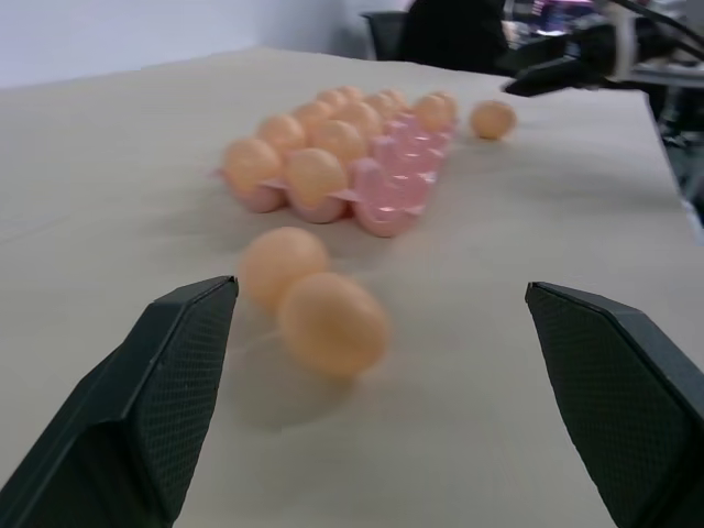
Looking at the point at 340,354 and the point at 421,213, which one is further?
the point at 421,213

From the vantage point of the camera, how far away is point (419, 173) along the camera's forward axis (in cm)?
29.2

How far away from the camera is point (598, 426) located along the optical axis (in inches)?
2.89

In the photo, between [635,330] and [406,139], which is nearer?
[635,330]

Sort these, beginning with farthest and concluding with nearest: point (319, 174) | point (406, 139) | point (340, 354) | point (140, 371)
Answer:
point (406, 139) > point (319, 174) > point (340, 354) > point (140, 371)

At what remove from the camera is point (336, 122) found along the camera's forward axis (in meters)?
0.299

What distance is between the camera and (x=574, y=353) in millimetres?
82

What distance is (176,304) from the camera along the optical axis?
77 millimetres

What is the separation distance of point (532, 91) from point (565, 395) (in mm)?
408

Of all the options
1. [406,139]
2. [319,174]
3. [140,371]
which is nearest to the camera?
[140,371]

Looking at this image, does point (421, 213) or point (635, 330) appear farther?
point (421, 213)

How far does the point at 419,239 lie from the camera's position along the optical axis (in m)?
0.276

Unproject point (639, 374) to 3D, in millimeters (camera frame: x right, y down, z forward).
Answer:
(44, 17, 65)

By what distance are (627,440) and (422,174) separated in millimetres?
241

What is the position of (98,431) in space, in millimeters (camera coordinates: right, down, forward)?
(-33, 22, 56)

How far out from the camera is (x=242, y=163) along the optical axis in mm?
271

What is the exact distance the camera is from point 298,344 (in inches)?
6.18

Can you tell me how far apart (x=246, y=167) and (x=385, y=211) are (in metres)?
0.091

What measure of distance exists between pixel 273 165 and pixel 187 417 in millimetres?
222

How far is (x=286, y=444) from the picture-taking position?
0.480 feet

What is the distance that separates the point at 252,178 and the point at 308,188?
0.042 meters

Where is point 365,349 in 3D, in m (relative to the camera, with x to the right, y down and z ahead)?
(0.005, 0.030, 0.154)

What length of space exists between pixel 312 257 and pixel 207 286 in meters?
0.103
